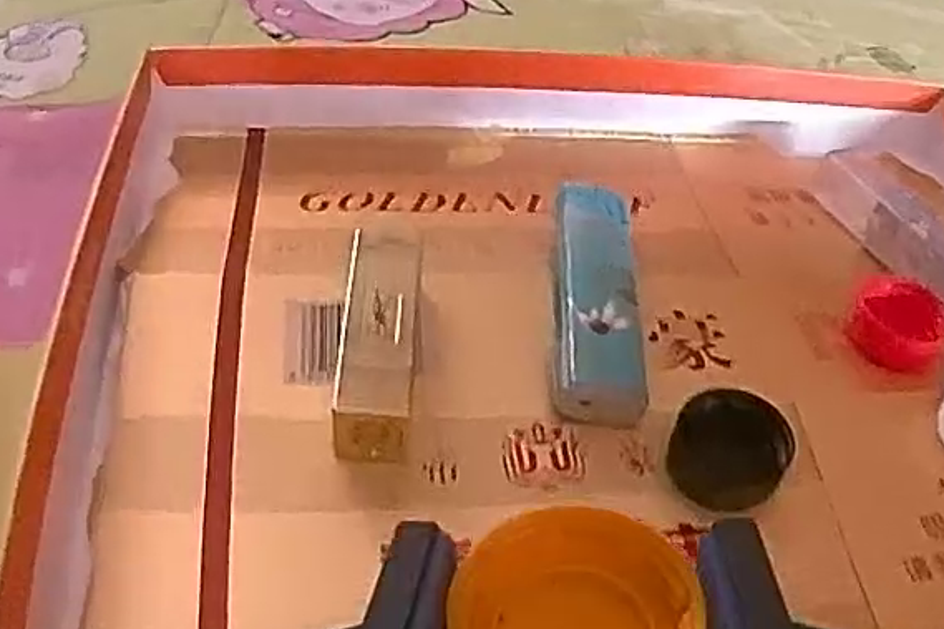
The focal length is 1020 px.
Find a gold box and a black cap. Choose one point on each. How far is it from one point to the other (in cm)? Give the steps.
Gold box: pixel (377, 352), depth ≈ 23.6 cm
Black cap: pixel (730, 448), depth ≈ 24.3 cm
Difference across the image ≈ 8.7 cm
Depth difference = 24.3 − 23.6 = 0.7 cm
Distance = √(difference across the image² + depth difference²) = √(8.7² + 0.7²) = 8.7 cm
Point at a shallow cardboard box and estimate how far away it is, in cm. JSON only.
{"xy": [62, 453], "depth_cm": 20.4}
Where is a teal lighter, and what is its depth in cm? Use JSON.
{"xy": [598, 326], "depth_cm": 26.3}
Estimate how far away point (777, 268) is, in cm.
31.6
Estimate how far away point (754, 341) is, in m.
0.286
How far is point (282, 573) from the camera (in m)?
0.210
